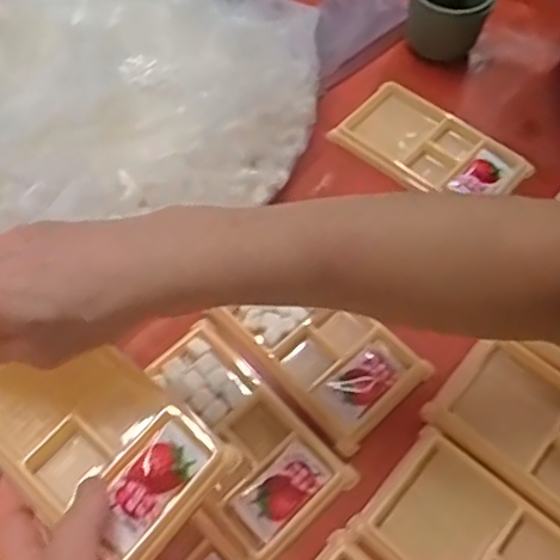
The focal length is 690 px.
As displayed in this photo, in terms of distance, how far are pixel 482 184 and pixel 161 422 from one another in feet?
0.99

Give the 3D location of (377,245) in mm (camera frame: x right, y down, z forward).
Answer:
(44, -17, 318)

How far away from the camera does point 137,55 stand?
0.45 metres

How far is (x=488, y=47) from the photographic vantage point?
604mm

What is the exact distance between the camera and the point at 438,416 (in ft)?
1.43

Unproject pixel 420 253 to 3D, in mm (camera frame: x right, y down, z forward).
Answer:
(64, -13, 322)

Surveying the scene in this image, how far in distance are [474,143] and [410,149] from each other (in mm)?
51

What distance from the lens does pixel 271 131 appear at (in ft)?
1.71

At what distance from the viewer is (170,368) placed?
44.6cm

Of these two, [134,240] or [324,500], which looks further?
[324,500]

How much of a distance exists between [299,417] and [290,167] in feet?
0.61

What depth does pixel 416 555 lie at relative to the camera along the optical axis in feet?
1.30

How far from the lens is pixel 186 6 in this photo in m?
0.43

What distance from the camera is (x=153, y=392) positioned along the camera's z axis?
1.184 feet

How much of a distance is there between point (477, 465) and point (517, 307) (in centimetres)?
12.7

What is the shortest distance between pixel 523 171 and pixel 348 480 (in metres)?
0.27

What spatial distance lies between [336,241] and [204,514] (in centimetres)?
18.4

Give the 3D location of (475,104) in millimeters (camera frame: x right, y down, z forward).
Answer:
(164, -150, 583)

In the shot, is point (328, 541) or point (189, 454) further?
point (328, 541)

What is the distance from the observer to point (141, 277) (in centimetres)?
30.6
